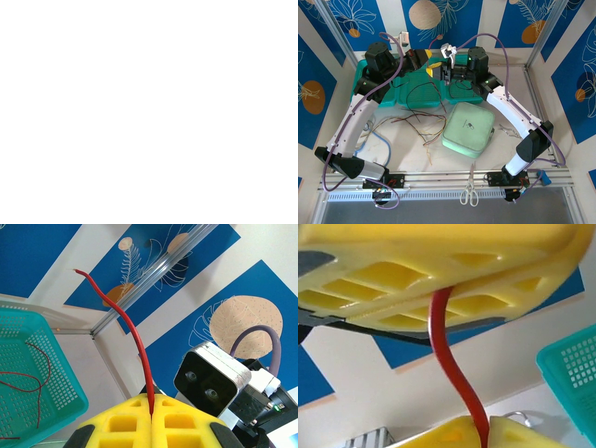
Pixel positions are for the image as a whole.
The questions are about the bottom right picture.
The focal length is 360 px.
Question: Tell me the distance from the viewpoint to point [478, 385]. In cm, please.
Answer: 78.3

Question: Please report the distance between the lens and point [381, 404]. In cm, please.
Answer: 78.7

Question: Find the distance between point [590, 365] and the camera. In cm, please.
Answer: 64.6

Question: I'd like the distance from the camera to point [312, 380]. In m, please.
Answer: 0.743

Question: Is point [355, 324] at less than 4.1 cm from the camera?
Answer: Nope

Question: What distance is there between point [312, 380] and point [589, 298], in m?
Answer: 0.570

